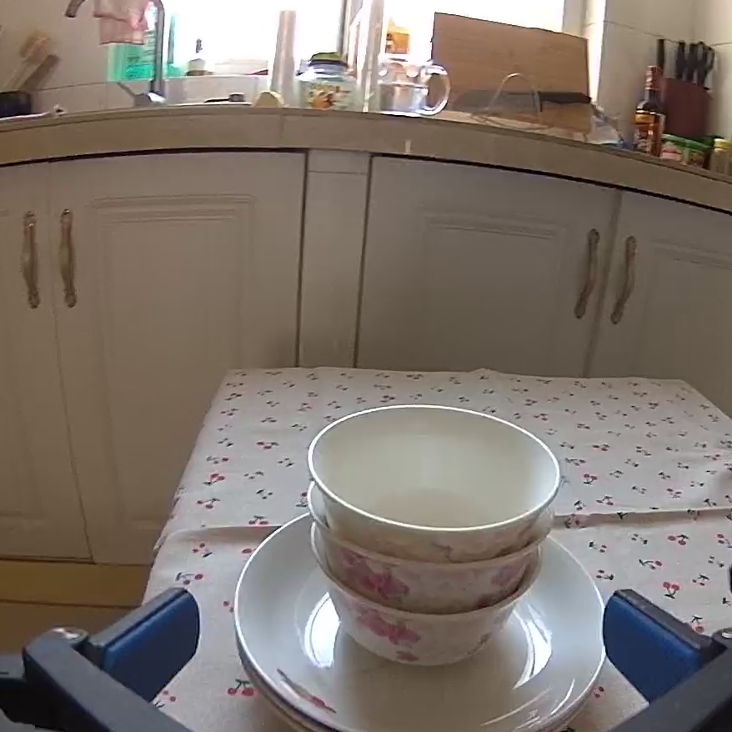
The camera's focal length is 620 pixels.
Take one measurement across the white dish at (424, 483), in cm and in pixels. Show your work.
Real size ≈ 10.5 cm
Edge pixels: (310, 474), (556, 492)
Size in pixels = √((556 − 310)² + (492 − 474)²) = 247 px
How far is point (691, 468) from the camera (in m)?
0.531
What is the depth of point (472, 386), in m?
0.657
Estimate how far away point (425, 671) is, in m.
0.279
